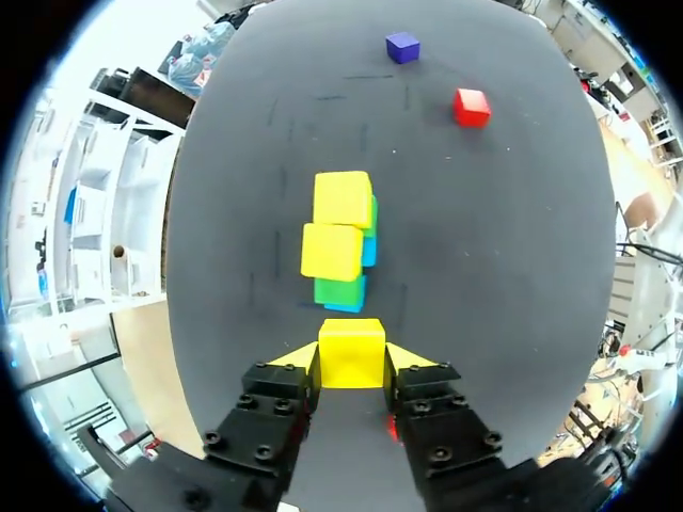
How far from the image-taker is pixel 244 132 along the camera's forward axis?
232 millimetres

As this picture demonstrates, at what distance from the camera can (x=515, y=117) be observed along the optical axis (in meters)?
0.171

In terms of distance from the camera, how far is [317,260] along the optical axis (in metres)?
0.126

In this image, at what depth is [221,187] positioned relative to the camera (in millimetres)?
239

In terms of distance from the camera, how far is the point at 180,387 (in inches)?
47.59

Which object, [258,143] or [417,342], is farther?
[258,143]

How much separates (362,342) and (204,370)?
0.311 m

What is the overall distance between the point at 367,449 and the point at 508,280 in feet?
0.886

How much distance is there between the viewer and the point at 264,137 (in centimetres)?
22.6

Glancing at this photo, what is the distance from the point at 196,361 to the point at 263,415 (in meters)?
0.316

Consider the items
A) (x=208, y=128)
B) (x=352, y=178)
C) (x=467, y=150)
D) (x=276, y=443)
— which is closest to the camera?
(x=276, y=443)

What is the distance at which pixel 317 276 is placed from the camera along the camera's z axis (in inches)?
4.96

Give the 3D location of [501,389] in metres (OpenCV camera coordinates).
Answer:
(0.175, 0.151, 0.187)

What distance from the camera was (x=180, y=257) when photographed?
0.257 m

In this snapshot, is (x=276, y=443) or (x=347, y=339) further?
(x=347, y=339)

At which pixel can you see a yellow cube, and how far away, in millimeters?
[351,353], 98 millimeters

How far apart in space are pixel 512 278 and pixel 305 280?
0.212 m

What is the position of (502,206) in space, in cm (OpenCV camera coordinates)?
(15.0, -5.4, 18.3)
